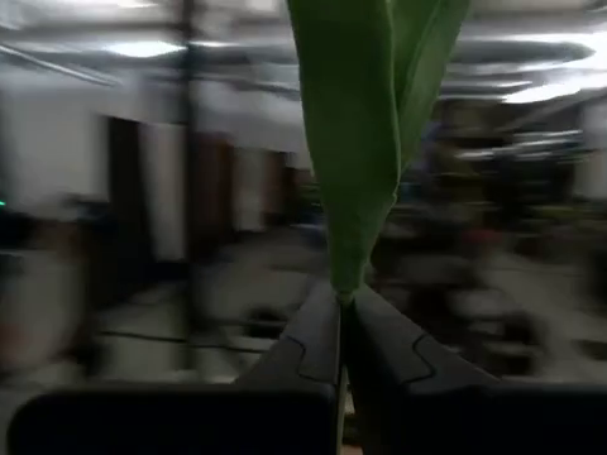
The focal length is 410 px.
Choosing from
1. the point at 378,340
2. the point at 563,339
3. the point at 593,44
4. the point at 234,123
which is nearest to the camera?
the point at 378,340

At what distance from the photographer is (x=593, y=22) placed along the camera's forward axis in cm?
405.7

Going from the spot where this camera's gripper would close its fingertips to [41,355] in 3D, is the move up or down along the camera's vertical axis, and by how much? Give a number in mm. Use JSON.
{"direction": "down", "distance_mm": 854}

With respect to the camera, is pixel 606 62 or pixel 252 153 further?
pixel 252 153

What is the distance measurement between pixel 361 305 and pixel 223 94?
5.62m

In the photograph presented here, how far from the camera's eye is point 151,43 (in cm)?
454.9

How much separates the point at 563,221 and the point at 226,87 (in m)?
4.37

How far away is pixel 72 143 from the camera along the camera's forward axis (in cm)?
375.0

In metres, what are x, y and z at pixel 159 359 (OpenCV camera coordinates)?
(-0.991, 0.912, 2.820)

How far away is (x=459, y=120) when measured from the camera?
5001mm

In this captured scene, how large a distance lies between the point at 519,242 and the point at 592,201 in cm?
85.2

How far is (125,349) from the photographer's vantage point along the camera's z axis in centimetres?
294.6

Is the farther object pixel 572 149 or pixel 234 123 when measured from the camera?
pixel 234 123

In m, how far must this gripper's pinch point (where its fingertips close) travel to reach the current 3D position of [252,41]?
5.23

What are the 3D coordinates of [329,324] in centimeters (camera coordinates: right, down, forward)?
(0.5, 1.9, 7.9)

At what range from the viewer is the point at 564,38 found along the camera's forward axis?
13.720 feet

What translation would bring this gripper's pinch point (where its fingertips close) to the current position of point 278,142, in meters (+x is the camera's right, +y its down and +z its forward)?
(-0.337, -1.146, 5.333)

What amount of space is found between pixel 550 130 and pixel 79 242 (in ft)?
16.19

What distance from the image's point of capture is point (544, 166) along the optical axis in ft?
15.43

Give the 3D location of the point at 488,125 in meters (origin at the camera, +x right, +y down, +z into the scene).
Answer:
(2.233, -1.227, 4.935)

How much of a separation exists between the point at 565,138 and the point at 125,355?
4.92 metres

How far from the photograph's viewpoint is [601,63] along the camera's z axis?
4152 millimetres

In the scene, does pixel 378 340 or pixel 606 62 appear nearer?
pixel 378 340

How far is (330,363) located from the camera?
65mm

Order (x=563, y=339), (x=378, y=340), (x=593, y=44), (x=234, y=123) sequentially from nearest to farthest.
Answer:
(x=378, y=340)
(x=563, y=339)
(x=593, y=44)
(x=234, y=123)

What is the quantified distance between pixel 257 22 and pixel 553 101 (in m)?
3.50

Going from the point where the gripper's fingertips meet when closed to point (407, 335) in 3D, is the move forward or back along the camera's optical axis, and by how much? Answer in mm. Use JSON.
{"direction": "back", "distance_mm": 34}
